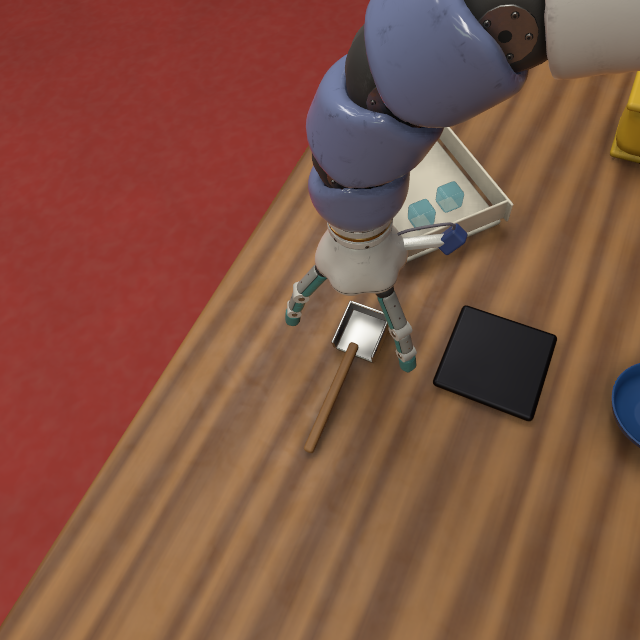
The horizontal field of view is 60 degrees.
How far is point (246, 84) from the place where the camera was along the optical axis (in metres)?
2.17

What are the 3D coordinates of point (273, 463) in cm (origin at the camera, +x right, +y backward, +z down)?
(-5.3, -63.7, 16.5)

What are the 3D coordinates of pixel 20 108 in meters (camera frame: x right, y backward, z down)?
(-1.198, -2.216, -0.846)

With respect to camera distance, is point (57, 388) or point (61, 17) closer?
point (57, 388)

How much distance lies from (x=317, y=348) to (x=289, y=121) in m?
1.55

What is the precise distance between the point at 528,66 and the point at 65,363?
1595 millimetres

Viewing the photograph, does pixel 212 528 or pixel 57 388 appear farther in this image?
pixel 57 388

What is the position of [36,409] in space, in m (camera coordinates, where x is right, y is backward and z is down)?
(-0.797, -1.558, 0.252)

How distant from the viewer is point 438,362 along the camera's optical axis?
68.1 centimetres

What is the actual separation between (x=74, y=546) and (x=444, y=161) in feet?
2.31

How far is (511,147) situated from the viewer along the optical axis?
84.6cm

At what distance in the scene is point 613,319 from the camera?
690 mm

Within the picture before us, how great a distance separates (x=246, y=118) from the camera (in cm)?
207.7

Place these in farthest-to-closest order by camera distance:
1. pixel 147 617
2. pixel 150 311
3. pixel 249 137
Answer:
pixel 249 137
pixel 150 311
pixel 147 617

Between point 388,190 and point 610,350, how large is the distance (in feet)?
1.35

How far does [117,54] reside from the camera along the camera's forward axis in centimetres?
233.8

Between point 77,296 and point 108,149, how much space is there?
64.4 centimetres

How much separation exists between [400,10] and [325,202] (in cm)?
15.9

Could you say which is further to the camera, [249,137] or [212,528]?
[249,137]

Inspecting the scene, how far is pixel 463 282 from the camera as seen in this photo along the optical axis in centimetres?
73.5

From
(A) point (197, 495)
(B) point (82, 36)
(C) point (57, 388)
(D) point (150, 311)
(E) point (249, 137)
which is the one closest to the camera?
(A) point (197, 495)

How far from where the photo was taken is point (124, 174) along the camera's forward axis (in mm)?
1985

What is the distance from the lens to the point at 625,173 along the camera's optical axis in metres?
0.80
